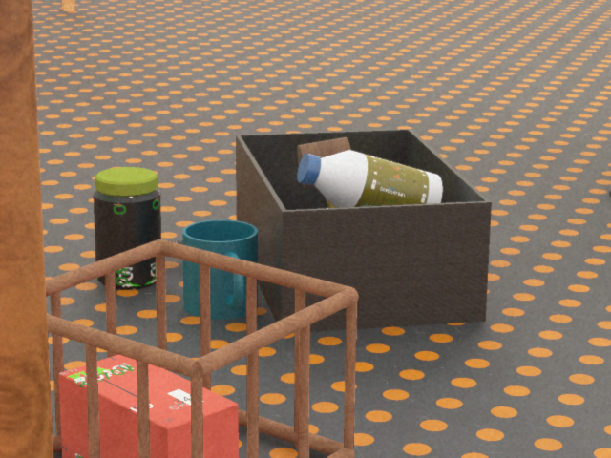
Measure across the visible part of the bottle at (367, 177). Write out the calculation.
Physical size ≈ 14.6 cm
Edge pixels: (298, 181), (436, 174)
Size in the image = √((436 − 298)² + (181 − 174)²) = 138 px
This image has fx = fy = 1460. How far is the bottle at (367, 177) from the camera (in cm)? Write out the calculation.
Depth = focal length × physical size ÷ size in the image = 1460 × 14.6 ÷ 138 = 154.5 cm
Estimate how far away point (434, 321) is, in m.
1.403
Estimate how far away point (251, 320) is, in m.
1.142
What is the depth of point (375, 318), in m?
1.391
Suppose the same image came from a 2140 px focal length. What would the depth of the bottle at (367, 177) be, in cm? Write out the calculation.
Depth = focal length × physical size ÷ size in the image = 2140 × 14.6 ÷ 138 = 226.4 cm
